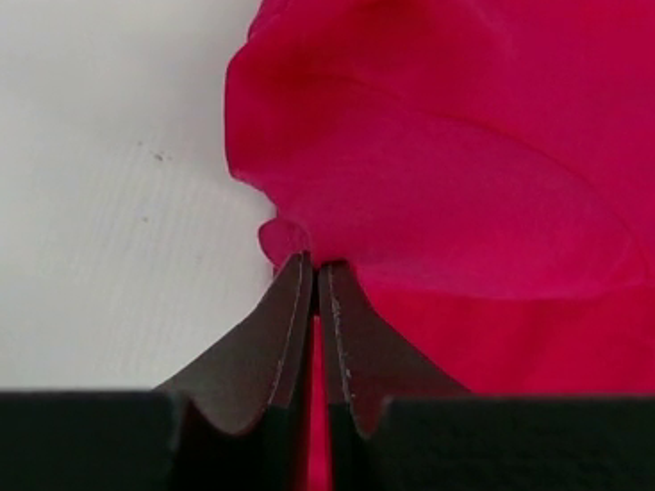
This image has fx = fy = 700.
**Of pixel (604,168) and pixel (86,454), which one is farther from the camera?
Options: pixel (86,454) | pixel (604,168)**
pixel (604,168)

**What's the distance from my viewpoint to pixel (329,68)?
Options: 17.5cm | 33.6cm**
33.6cm

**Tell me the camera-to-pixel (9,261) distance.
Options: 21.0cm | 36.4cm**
36.4cm

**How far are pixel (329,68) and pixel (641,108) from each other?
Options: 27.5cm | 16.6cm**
16.6cm

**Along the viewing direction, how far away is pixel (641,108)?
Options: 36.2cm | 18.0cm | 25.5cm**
36.2cm

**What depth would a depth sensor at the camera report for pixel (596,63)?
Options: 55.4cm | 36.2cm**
36.2cm

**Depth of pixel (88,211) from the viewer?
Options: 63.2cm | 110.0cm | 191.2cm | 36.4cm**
36.4cm

